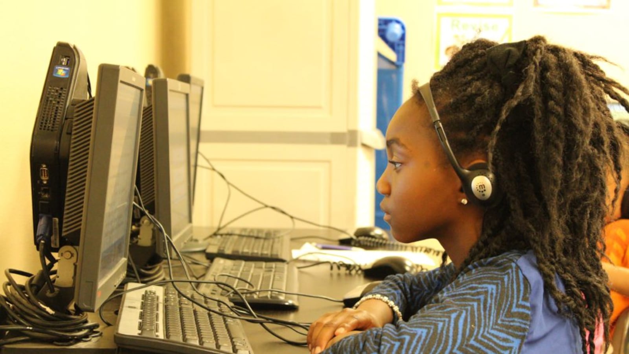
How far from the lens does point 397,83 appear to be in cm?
384

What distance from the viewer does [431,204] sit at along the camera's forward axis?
910 mm

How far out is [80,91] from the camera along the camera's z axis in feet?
3.35

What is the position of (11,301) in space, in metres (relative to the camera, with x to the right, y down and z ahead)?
(-0.40, 0.16, 0.91)

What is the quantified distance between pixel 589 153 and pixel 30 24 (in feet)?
3.22

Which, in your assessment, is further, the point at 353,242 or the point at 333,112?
the point at 333,112

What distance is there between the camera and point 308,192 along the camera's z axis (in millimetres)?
2670

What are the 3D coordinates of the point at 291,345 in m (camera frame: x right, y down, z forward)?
(-0.03, 0.24, 0.97)

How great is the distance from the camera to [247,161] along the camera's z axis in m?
2.66

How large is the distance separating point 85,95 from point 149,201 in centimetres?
28

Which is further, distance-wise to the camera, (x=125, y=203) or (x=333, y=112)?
(x=333, y=112)

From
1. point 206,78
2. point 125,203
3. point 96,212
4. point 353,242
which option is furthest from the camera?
point 206,78

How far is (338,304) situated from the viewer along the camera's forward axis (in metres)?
1.26

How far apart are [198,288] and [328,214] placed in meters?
1.48

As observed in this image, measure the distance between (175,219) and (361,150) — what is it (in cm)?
145

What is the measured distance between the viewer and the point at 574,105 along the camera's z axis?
836 millimetres

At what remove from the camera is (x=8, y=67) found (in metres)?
1.17

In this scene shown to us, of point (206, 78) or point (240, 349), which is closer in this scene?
point (240, 349)

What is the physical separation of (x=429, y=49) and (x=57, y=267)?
3778mm

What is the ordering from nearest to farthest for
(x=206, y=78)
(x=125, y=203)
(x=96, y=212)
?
1. (x=96, y=212)
2. (x=125, y=203)
3. (x=206, y=78)

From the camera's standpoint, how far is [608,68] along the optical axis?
448 centimetres

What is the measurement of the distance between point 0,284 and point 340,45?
5.77 feet

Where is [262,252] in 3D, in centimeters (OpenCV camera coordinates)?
(-13, 18, 169)
